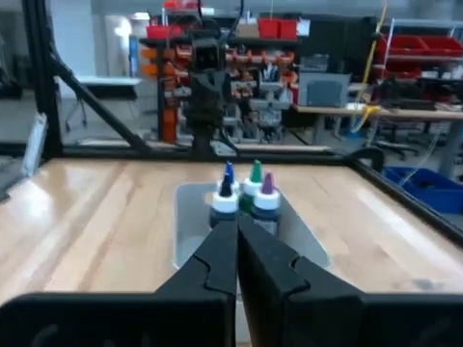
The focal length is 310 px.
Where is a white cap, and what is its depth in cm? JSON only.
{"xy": [266, 201], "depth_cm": 34.9}
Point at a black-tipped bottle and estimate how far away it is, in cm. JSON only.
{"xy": [224, 208], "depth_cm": 35.0}
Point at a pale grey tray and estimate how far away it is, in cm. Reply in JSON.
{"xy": [191, 227], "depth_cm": 41.8}
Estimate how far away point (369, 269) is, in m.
0.352
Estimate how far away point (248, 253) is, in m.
0.083
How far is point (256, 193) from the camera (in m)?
0.363
